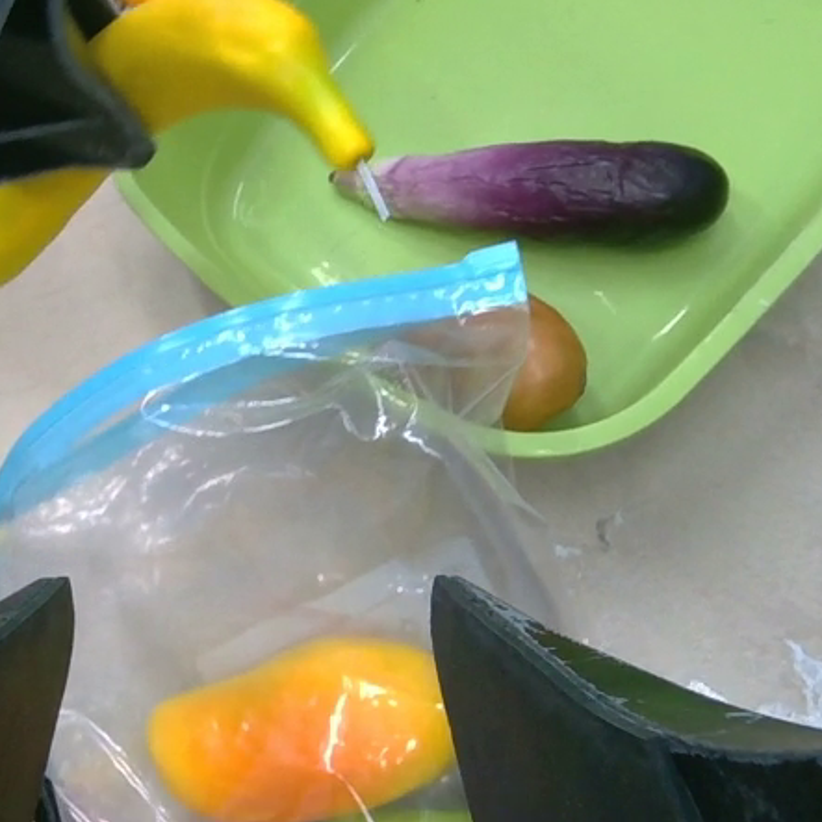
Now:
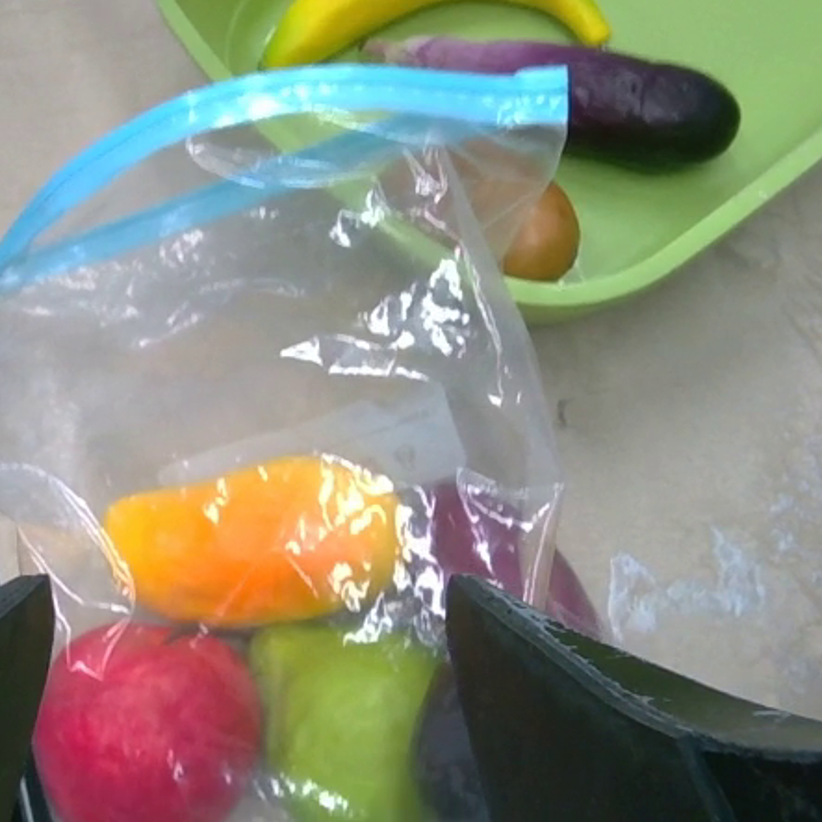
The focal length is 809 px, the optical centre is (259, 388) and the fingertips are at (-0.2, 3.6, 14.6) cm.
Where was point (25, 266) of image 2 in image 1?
[26, 498]
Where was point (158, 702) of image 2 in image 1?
out of view
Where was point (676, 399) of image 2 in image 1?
[723, 502]
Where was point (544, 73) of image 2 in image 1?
[494, 251]
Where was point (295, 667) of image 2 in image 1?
out of view
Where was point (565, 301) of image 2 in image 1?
[577, 447]
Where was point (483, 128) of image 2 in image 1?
[442, 325]
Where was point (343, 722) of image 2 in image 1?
out of view
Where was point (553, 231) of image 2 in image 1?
[557, 362]
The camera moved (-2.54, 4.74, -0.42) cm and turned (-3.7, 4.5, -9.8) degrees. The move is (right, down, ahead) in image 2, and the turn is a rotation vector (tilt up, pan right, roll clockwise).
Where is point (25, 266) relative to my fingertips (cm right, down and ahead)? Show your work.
In image 1: (26, 498)
Lens distortion: small
Corrected for the turn = (26, 498) rotated by (3.7, -4.5, 9.8) degrees = (-54, 400)
Disparity in y = 400 - 266 = 134 px
Pixels from centre = 400 - 388 = 12 px
Depth = (focal length · move down - pixels from centre · move ahead) / disparity = (809 · 4.74 - 12 · (-0.42)) / 134 = (3834.66 - (-5.04)) / 134 = 3839.7 / 134 = 28.7 cm
Right of the camera = (x - centre x) · depth / focal length = (25 - 259) · 28.7 / 809 = -8.3 cm
Down from the camera = (y - centre y) · depth / focal length = (266 - 388) · 28.7 / 809 = -4.3 cm
Offset = (right, down, depth) - fingertips = (-8.3, -4.3, 28.7) - (-0.2, 3.6, 14.6) = (-8.1, -7.9, 14.1) cm
Between the fingers? no
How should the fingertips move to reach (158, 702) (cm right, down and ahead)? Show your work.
In image 1: out of view, so can't triangulate
Estimated depth ≈ 25.8 cm
Right of the camera = (x - centre x) · depth / focal length = (158 - 259) · 25.8 / 809 = -3.2 cm
Down from the camera = (y - centre y) · depth / focal length = (702 - 388) · 25.8 / 809 = 10.0 cm
Offset = (right, down, depth) - fingertips = (-3.2, 10.0, 25.8) - (-0.2, 3.6, 14.6) = (-3.0, 6.4, 11.2) cm
Between the fingers? no
